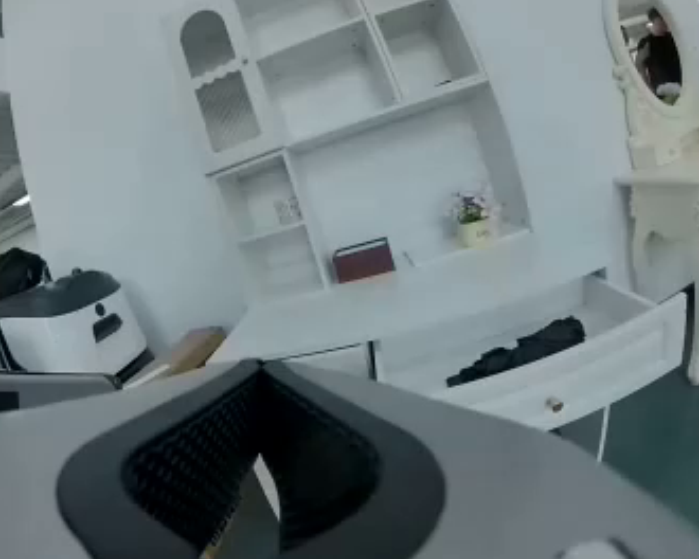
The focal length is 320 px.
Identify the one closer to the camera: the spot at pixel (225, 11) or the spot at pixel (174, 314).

the spot at pixel (225, 11)

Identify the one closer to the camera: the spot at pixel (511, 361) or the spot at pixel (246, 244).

the spot at pixel (511, 361)

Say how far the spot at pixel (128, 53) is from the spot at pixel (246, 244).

about 110.1 centimetres

